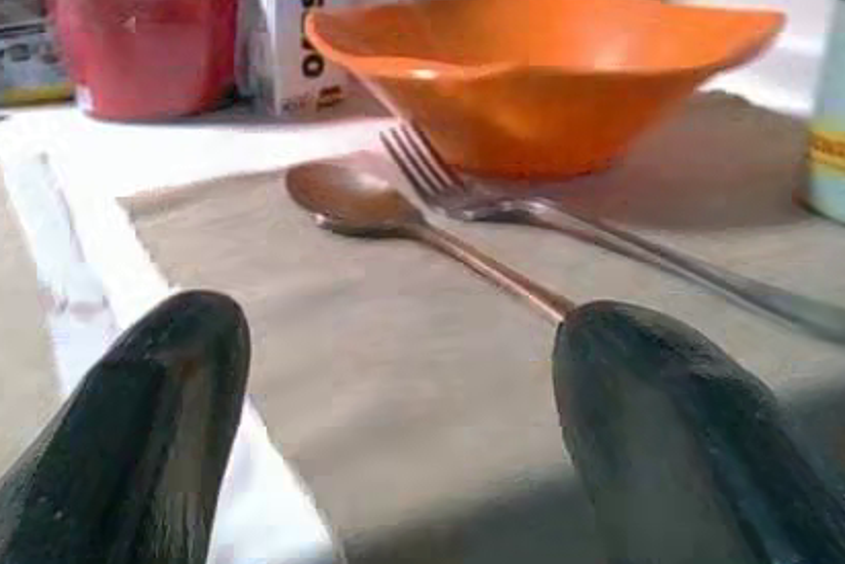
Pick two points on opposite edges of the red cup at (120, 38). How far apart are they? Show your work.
Real size: about 9.4 cm
Endpoints: (58, 41), (234, 35)
Size in the image = sqrt((234 - 58)^2 + (41 - 35)^2) = 176 px
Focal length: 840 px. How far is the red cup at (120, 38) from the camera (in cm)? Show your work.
Distance from the camera = focal length * real size / size in the image = 840 * 9.4 / 176 = 44.9 cm
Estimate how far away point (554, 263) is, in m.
0.267
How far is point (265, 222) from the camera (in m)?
0.309
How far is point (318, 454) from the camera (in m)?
0.185
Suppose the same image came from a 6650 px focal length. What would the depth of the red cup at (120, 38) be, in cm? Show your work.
Distance from the camera = focal length * real size / size in the image = 6650 * 9.4 / 176 = 355.2 cm
